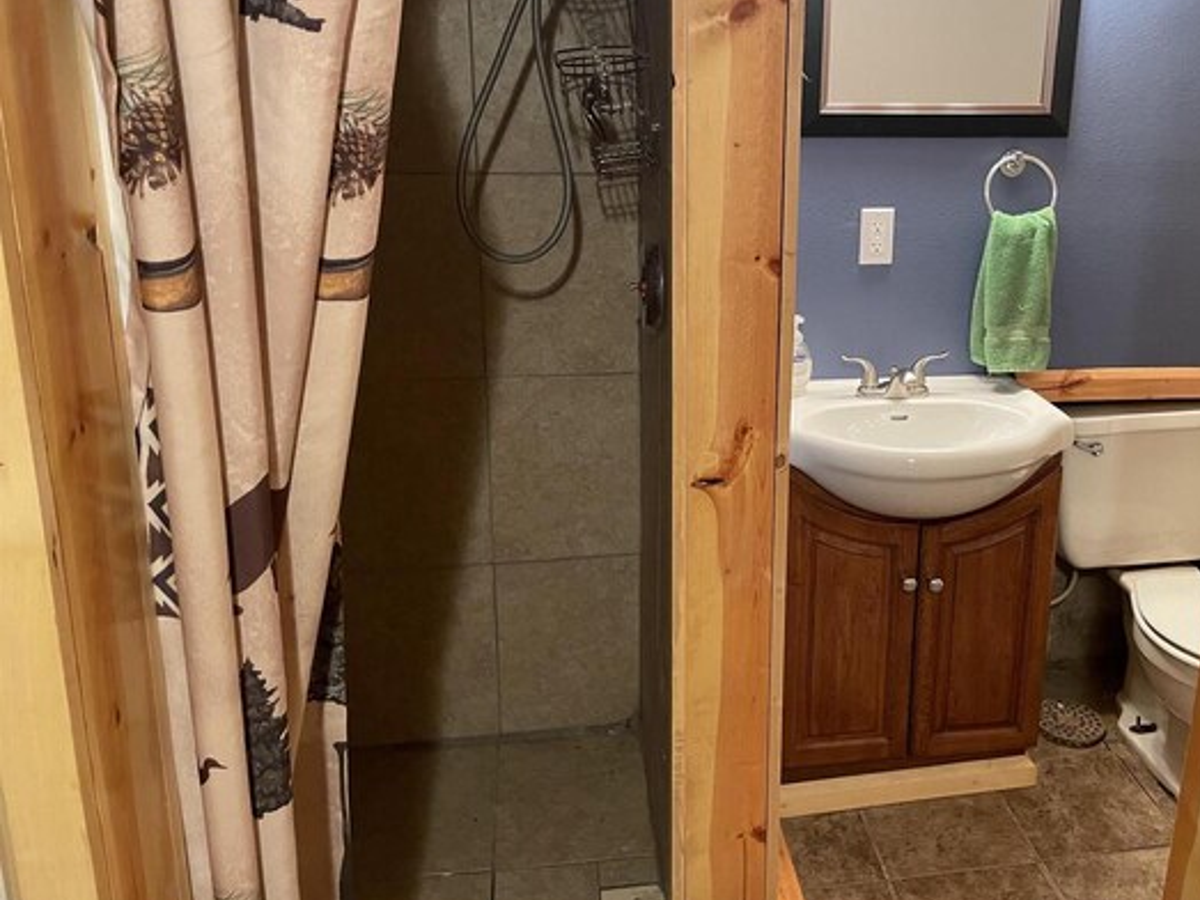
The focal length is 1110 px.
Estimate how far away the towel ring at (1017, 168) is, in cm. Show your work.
Edge pixels: (982, 183), (1058, 183)
Real size ≈ 16.6 cm
Size in pixels = 1058 - 982 = 76 px
Depth = focal length * real size / size in pixels = 1110 * 16.6 / 76 = 242.4 cm
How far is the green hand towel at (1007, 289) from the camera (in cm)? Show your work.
Edge pixels: (1019, 212), (1008, 374)
Real size ≈ 35.1 cm
Size in pixels = sqrt((1019 - 1008)^2 + (374 - 212)^2) = 162 px
Depth = focal length * real size / size in pixels = 1110 * 35.1 / 162 = 240.5 cm
